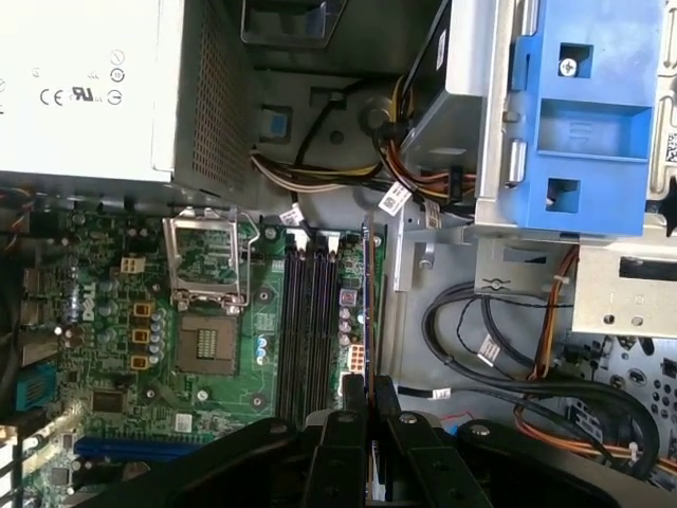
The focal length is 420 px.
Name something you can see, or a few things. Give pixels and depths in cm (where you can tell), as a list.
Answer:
- blue drive bracket [587, 118]: 14.0 cm
- ram [367, 302]

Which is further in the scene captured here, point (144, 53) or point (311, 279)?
point (311, 279)

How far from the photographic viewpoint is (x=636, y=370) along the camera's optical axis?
0.247 m

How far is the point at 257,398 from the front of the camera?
0.962ft

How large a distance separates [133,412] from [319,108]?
251 millimetres

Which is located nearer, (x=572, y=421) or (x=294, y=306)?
(x=294, y=306)

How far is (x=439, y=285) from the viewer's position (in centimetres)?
30.5

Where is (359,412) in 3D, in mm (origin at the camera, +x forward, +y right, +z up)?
(128, 6, -47)

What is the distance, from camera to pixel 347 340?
0.279 metres

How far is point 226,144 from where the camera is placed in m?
0.211

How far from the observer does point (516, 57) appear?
14.0 centimetres

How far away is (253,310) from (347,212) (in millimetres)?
95

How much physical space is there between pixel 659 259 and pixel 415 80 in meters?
0.136

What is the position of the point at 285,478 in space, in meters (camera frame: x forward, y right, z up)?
(0.104, -0.014, -0.055)

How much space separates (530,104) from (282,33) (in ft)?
0.290

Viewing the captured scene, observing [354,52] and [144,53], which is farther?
[354,52]

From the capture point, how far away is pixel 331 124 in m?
0.294

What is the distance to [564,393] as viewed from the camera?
258 mm
